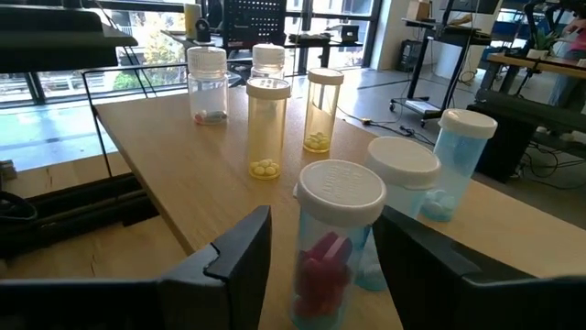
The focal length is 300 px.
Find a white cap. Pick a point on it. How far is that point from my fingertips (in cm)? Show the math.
Where the fingertips would meet: at (327, 215), depth ≈ 10.9 cm
White cap: at (401, 160), depth ≈ 10.2 cm
Ahead = object depth - fingertip depth = 10.2 - 10.9 = -0.7 cm
Right of the fingertips ≈ 2.5 cm
Down from the fingertips ≈ -2.0 cm
Distance = √(ahead² + right² + down²) = √((-0.7)² + 2.5² + (-2.0)²) = 3.3 cm
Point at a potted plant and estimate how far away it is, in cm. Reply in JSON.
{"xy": [544, 39], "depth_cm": 232.5}
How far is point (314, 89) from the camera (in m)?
0.212
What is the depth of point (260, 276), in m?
0.084
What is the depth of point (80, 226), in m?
0.327
